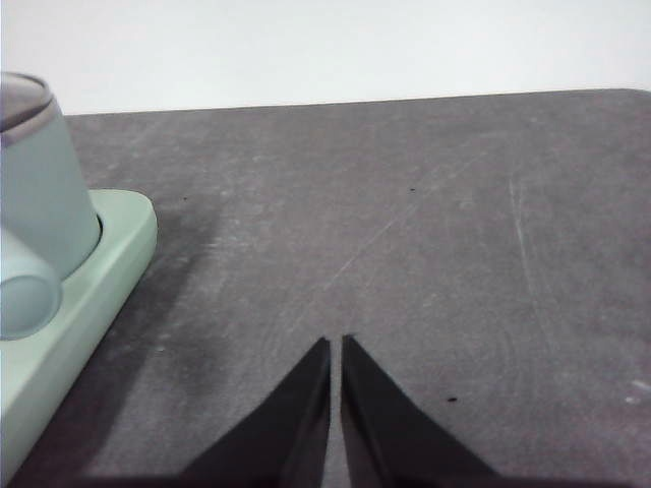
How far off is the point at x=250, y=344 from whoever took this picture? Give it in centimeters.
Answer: 28.8 cm
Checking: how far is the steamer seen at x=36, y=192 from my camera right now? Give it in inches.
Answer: 9.3 in
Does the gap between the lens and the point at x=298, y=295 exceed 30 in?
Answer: nope
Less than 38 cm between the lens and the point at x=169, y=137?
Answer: nope
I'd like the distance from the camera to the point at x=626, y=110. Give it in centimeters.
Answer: 59.9 cm
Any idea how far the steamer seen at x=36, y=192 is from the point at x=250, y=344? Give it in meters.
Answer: 0.144 m
